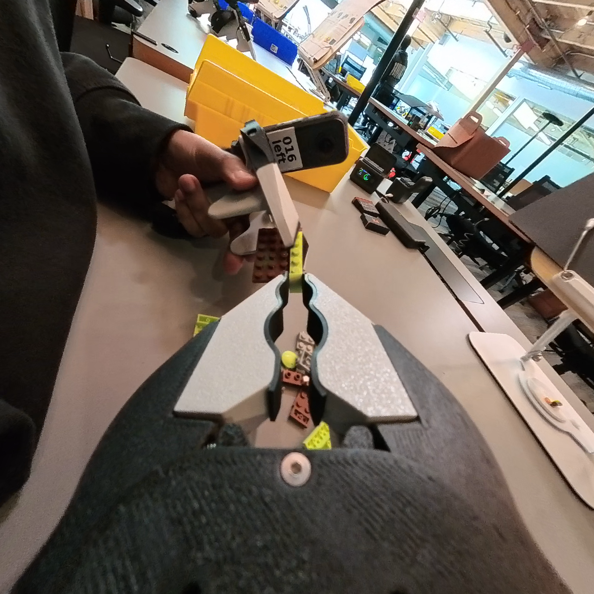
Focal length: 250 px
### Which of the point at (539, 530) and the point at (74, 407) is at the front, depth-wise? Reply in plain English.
The point at (74, 407), it seems.

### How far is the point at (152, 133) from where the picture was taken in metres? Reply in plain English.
Around 0.207 m.

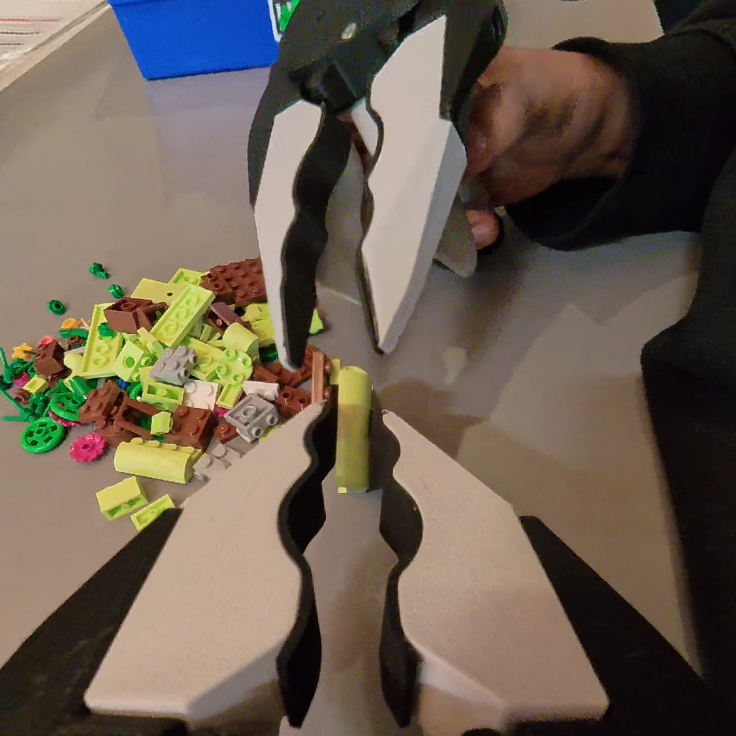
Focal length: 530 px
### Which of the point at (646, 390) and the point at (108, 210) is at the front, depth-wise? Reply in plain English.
The point at (646, 390), it seems.

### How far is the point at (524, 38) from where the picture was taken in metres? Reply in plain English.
Around 0.480 m.

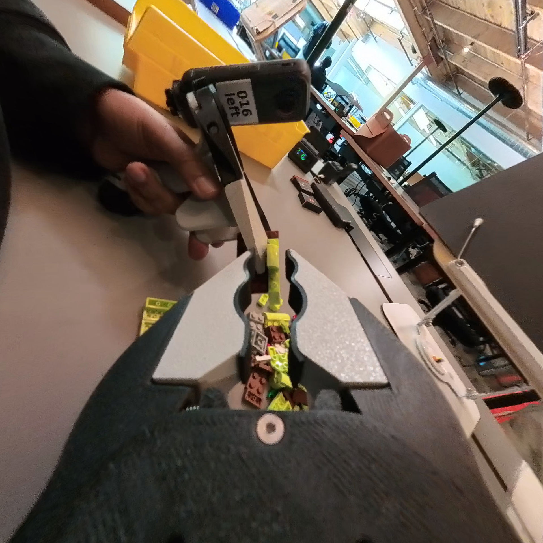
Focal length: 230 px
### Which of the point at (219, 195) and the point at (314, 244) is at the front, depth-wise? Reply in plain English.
The point at (219, 195), it seems.

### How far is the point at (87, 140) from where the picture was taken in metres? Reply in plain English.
Around 0.168 m.

